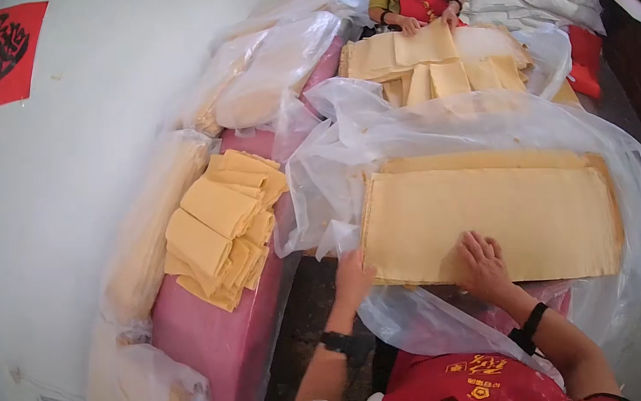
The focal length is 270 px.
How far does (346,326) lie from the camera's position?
461 millimetres

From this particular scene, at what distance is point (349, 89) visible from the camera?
0.734 metres

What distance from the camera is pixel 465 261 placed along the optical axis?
0.496 metres

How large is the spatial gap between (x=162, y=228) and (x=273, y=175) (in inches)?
17.55

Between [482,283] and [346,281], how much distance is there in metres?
0.289

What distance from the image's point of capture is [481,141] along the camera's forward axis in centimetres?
60.5

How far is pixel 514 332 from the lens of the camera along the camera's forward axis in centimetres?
40.4

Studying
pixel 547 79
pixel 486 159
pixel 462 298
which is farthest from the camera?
pixel 547 79

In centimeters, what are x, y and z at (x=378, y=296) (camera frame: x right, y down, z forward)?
(13.6, 22.7, 59.4)

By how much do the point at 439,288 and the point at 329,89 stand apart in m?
0.574

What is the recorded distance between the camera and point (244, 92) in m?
0.960

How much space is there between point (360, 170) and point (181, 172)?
628 mm

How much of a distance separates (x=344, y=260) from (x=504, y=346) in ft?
1.223

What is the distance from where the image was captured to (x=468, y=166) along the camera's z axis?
60.2 cm

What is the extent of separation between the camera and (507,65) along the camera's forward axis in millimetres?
710

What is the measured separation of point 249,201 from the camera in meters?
0.673

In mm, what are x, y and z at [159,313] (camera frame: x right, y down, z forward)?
(-562, 377, 736)

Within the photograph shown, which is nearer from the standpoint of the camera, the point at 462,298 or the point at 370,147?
the point at 462,298

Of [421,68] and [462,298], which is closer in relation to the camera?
[462,298]

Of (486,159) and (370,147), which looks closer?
(486,159)

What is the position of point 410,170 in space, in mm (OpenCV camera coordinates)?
(236, -81, 673)

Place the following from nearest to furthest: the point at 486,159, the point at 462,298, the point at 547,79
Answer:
the point at 462,298 < the point at 486,159 < the point at 547,79

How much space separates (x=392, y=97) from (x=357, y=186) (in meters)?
0.406
